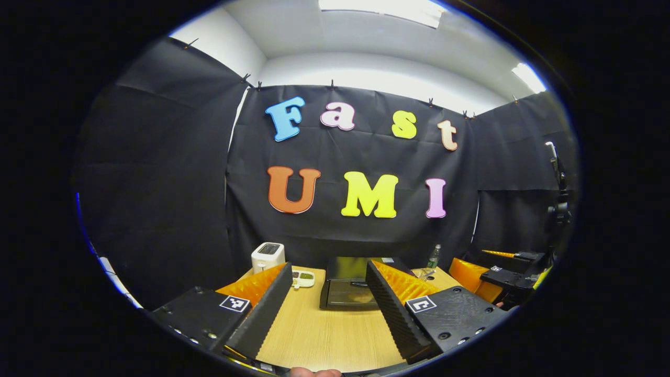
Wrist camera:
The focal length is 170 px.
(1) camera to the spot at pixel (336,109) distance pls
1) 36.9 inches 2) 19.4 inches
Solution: 1
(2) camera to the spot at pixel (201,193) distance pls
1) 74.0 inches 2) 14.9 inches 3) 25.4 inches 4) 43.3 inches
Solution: 3
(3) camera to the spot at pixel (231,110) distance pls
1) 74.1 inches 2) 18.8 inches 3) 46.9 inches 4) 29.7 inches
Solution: 4
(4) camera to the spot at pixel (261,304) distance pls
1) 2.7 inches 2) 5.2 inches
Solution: 1
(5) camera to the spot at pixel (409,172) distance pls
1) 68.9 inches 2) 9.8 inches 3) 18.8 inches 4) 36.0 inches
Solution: 4
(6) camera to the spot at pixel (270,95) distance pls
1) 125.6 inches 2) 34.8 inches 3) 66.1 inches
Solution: 2
